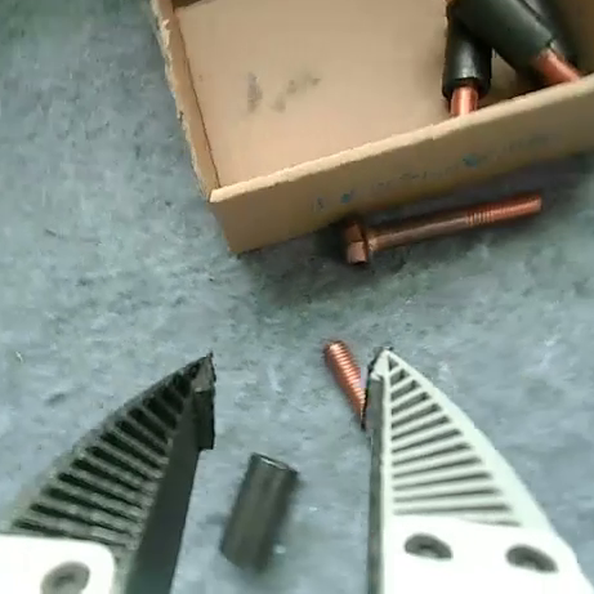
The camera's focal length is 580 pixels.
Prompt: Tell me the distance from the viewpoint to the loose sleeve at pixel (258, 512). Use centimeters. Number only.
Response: 18.9

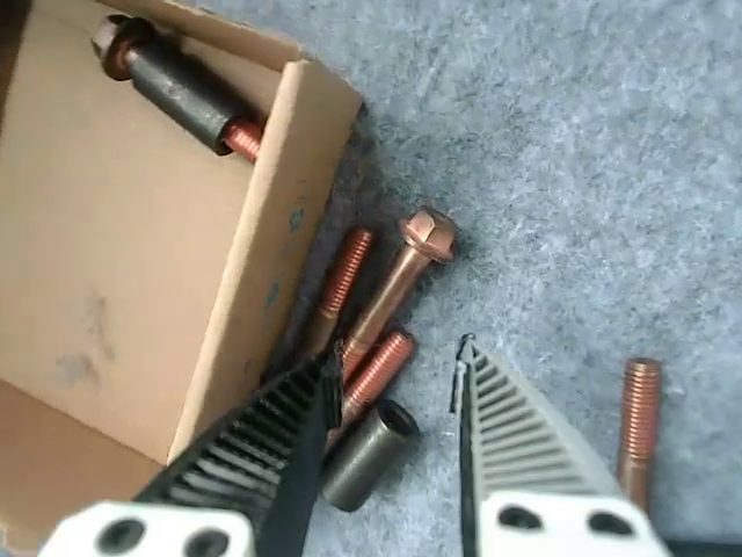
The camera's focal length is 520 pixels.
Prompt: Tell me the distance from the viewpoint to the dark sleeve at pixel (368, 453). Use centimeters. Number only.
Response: 16.4

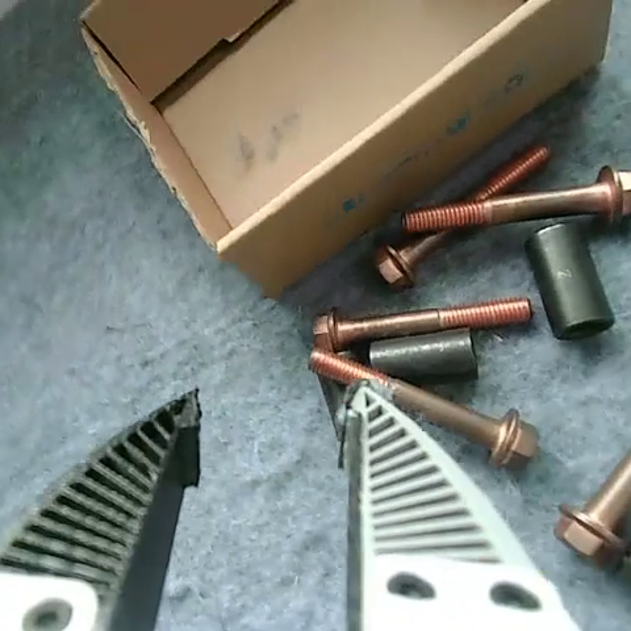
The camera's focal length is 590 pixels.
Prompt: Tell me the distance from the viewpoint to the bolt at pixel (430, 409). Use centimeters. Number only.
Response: 19.6

